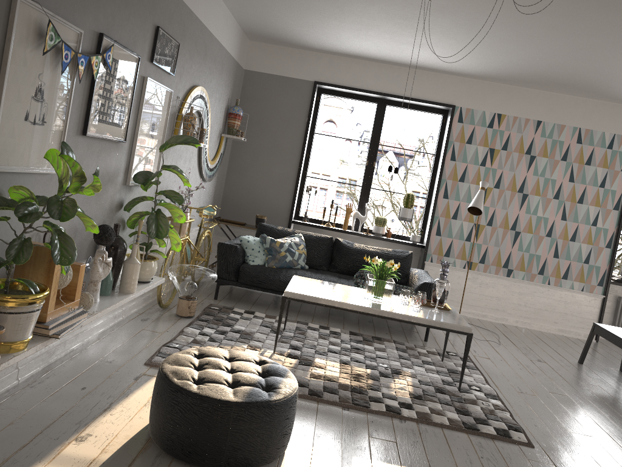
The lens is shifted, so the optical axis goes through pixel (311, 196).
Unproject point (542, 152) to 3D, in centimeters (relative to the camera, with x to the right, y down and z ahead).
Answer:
(294, -56, 681)

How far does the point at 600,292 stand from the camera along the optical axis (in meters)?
6.81

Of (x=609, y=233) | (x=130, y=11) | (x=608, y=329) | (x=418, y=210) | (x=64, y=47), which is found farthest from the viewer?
(x=418, y=210)

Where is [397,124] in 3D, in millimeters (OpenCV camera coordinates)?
(6039, -5045, 37495)

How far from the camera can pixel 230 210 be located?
23.3 feet

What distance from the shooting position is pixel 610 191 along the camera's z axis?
677cm

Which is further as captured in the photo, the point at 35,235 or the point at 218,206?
the point at 218,206

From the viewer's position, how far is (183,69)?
15.5 feet

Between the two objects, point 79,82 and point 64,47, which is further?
point 79,82

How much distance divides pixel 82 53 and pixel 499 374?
4.10 m

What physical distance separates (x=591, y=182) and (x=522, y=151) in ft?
3.11

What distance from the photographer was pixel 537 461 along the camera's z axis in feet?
10.3

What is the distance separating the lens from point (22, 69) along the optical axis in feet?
8.13

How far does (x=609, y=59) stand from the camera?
5075 millimetres

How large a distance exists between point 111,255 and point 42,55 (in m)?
1.46

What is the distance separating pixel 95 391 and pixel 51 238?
3.80ft

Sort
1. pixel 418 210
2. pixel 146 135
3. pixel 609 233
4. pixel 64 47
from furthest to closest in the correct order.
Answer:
pixel 418 210
pixel 609 233
pixel 146 135
pixel 64 47

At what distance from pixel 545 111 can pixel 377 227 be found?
101 inches

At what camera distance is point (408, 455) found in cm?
292

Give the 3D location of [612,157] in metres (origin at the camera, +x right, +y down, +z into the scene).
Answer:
(3.79, -0.50, 6.76)

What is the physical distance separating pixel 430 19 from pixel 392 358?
302 cm

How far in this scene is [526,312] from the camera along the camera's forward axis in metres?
6.87

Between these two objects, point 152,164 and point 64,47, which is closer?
point 64,47
